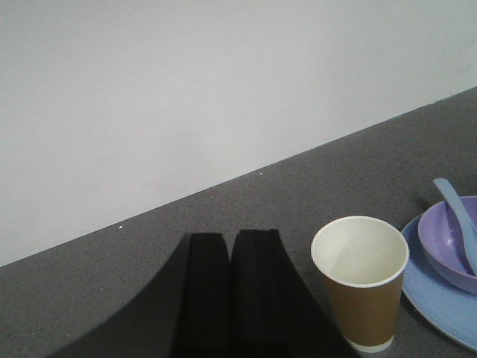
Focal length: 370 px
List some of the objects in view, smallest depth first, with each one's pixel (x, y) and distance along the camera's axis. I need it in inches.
- brown paper cup: [362, 260], 15.9 in
- blue plate: [452, 310], 16.1 in
- light blue spoon: [469, 230], 17.7 in
- purple bowl: [440, 231], 18.8 in

